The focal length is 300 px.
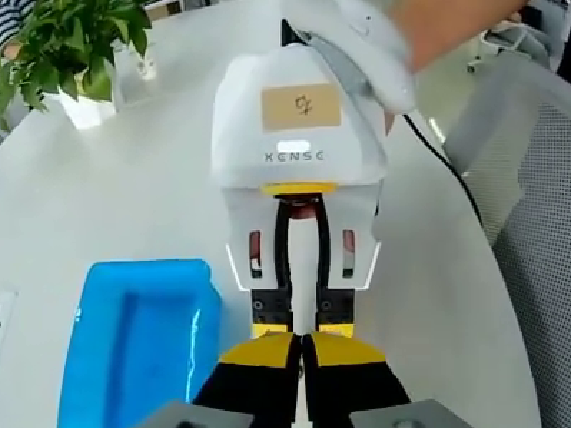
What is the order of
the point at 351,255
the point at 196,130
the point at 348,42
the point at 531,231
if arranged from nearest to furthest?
the point at 348,42, the point at 351,255, the point at 531,231, the point at 196,130

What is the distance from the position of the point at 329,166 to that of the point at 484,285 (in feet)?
0.732

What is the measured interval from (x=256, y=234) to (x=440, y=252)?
0.184 meters

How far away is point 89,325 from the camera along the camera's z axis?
0.209 m

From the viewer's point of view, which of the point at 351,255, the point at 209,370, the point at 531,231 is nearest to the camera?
the point at 351,255

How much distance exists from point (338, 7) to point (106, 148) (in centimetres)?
51.1

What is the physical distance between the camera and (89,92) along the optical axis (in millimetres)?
425

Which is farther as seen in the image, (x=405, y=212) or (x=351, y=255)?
(x=405, y=212)

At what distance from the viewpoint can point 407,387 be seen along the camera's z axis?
0.609 feet

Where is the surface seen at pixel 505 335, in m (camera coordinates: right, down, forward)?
(0.182, 0.106, 0.189)

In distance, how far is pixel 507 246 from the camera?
0.815ft

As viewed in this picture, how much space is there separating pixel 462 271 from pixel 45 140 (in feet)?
2.803

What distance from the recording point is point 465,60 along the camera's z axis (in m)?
2.295

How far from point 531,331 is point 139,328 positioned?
1.192 feet

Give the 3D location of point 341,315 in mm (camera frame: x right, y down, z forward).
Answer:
(31, 58, 164)

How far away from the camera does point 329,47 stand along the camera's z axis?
9.2 centimetres

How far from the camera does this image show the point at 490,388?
0.166 meters

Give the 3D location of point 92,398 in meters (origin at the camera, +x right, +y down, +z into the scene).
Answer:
(-0.164, 0.158, 0.181)

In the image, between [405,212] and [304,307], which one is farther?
[405,212]

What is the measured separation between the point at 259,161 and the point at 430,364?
203 millimetres

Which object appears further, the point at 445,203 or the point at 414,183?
the point at 414,183

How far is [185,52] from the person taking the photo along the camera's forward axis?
0.756 m

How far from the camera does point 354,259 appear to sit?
16.1cm
